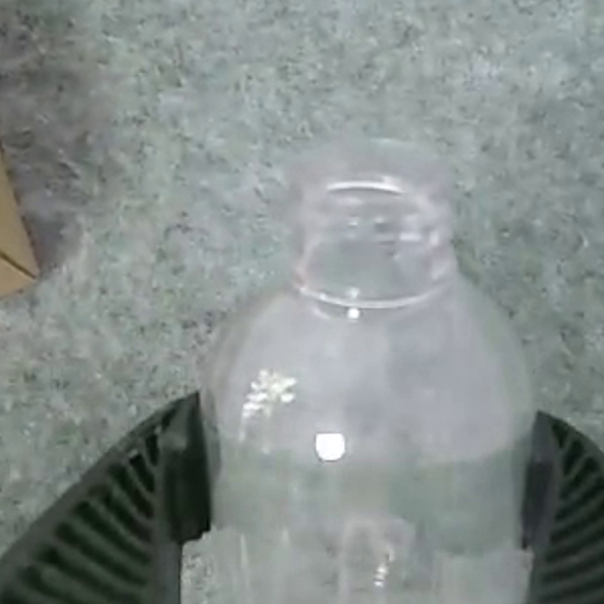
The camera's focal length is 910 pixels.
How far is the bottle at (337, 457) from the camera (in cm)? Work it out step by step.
Physical size ≈ 4.6 cm
Edges: (213, 457), (525, 457)
Size in pixels = 525 − 213 = 312 px
Depth = focal length × physical size ÷ size in pixels = 910 × 4.6 ÷ 312 = 13.4 cm
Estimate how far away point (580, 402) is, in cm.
23.6
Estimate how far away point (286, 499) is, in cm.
13.5
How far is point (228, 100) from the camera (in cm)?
26.2
